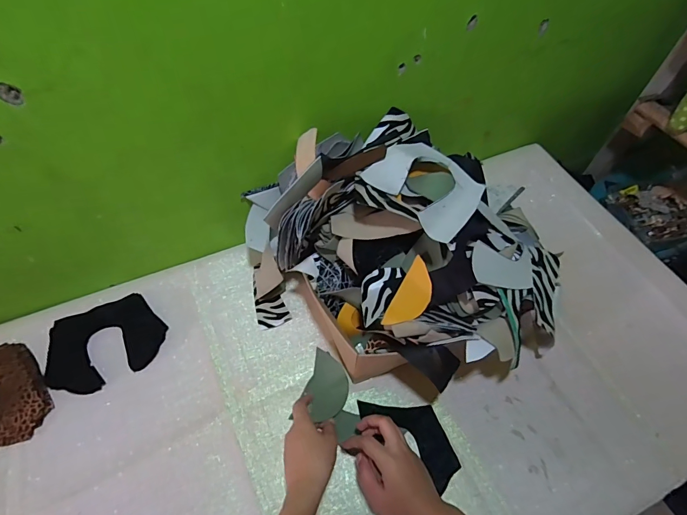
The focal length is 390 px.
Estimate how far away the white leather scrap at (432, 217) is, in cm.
49.3
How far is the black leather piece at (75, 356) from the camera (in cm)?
58.5
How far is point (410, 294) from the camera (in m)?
0.504
